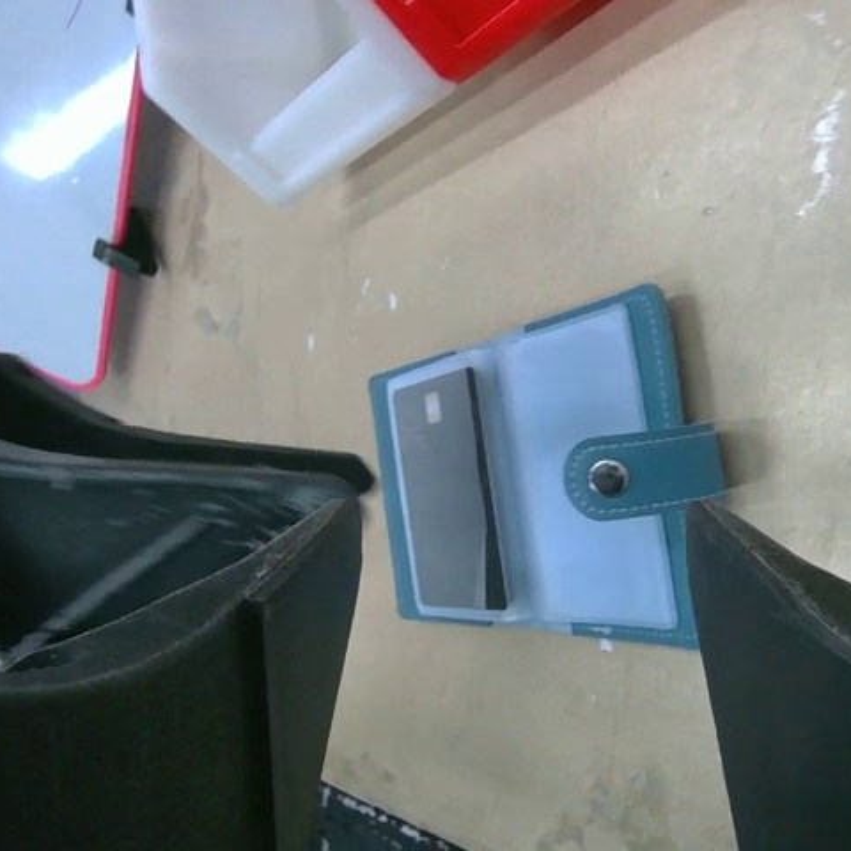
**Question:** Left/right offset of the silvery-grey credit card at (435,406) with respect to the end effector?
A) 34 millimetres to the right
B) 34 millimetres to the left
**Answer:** B

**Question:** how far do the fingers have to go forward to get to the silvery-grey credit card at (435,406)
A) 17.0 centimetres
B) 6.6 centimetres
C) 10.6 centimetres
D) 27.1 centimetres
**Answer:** C

